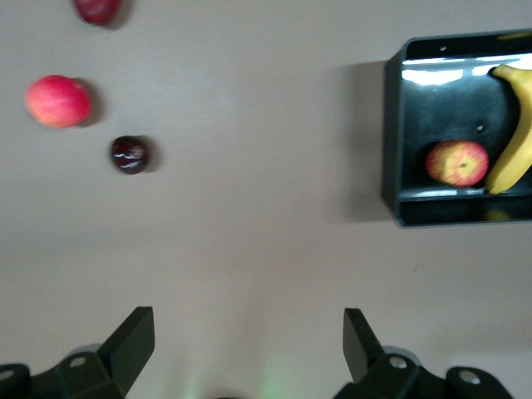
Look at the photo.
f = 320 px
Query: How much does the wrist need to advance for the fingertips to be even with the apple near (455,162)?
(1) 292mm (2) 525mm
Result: 1
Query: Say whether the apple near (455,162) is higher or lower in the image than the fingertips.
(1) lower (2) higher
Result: 2
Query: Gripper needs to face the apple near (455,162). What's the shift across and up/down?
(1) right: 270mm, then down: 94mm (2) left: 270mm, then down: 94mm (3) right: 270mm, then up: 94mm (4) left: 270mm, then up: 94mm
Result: 3
